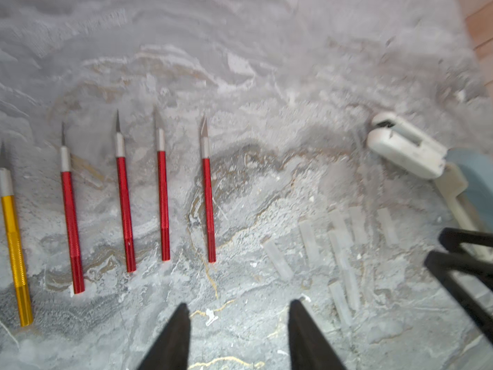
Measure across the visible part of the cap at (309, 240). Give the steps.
Physical size ≈ 4.8 cm
Edges: (303, 220), (317, 265)
Apparent size = √((317 − 303)² + (265 − 220)²) = 47 px
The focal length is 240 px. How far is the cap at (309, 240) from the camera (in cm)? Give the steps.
Distance from the camera = focal length × physical size / apparent size = 240 × 4.8 / 47 = 24.5 cm
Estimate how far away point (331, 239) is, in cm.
26.1
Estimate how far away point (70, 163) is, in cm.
20.2
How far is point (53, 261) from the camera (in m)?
0.191
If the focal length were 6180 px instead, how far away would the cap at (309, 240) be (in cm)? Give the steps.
Distance from the camera = focal length × physical size / apparent size = 6180 × 4.8 / 47 = 631.1 cm
